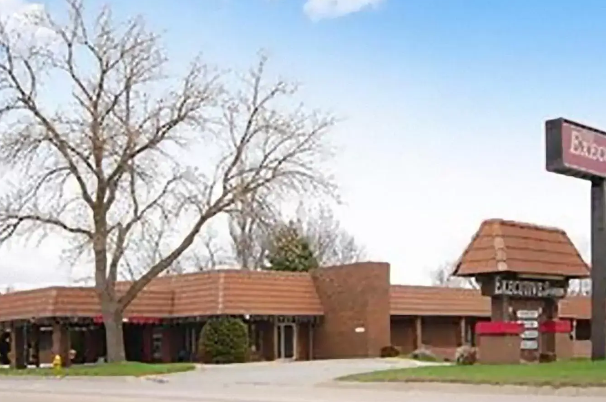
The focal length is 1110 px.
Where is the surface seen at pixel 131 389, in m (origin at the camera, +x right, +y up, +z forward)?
(-4.46, -4.91, 29.17)

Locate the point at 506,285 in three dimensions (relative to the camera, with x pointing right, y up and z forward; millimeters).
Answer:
(5630, -2350, 30982)

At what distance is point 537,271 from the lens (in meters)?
31.7

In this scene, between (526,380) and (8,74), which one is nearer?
(526,380)

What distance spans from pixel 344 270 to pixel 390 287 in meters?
2.35

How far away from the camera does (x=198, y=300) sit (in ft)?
159

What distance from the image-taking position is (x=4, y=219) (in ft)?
131

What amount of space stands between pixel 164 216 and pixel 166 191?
1.02 metres

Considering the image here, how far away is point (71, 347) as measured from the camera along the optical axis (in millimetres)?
53875

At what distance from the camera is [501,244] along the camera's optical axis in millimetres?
31016

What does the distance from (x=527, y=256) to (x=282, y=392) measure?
9.58 metres

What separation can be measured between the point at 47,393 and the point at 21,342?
30218 mm

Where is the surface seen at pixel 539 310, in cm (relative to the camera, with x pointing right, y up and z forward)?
(687, -316, 3253)

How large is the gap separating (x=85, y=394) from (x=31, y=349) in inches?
1226

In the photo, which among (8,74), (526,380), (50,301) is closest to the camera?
(526,380)

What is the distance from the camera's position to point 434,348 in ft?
173

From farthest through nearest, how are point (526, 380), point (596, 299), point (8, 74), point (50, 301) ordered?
point (50, 301) > point (8, 74) > point (596, 299) > point (526, 380)

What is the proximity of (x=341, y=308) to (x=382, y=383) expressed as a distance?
24500 mm

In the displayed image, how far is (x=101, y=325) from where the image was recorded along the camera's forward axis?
52691mm

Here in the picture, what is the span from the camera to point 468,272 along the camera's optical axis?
31.1 meters

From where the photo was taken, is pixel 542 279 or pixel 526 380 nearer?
pixel 526 380

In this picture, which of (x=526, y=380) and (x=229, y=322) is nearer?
(x=526, y=380)

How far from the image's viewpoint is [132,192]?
41172mm
